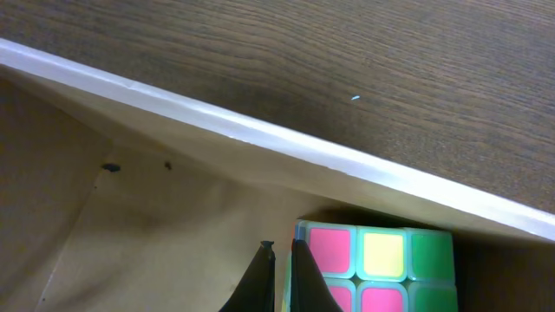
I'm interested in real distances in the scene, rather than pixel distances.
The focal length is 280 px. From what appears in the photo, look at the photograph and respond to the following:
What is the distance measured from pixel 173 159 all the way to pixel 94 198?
4.8 centimetres

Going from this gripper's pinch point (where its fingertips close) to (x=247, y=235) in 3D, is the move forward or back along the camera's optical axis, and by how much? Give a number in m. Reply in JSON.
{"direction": "forward", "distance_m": 0.059}

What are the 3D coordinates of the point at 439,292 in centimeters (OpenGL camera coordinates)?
(6.3, -5.3, -10.7)

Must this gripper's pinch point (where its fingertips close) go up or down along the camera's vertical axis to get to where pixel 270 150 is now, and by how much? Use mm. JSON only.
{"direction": "up", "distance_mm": 36}

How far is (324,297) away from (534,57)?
0.808 ft

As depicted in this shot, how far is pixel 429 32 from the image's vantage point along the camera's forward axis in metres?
0.20

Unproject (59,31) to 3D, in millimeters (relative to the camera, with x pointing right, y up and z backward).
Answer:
(-139, 80, -180)

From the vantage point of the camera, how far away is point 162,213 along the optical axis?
154 mm

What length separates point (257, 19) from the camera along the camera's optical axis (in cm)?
19.2

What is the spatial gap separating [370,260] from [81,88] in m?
0.11

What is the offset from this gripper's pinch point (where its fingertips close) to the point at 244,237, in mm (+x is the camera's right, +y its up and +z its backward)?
(-17, -11, -59)

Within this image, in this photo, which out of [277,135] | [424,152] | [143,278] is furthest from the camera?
[424,152]

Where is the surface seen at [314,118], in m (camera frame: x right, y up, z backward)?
(0.025, 0.023, -0.176)

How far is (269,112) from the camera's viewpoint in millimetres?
175

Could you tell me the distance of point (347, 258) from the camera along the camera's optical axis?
10.9 cm

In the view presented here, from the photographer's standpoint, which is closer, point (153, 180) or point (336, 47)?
point (153, 180)

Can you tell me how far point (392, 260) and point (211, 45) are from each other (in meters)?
0.16

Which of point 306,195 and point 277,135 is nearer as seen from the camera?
point 277,135

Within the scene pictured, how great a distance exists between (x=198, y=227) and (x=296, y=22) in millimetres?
148

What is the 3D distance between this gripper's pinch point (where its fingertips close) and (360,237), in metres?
0.04

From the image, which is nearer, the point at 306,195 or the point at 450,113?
the point at 306,195

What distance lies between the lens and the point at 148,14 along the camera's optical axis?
0.19 m

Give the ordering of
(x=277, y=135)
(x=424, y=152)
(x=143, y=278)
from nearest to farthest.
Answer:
(x=277, y=135)
(x=143, y=278)
(x=424, y=152)

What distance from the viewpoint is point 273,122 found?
0.17 m

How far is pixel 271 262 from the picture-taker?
78 mm

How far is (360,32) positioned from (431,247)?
0.487 feet

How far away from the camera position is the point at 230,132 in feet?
0.24
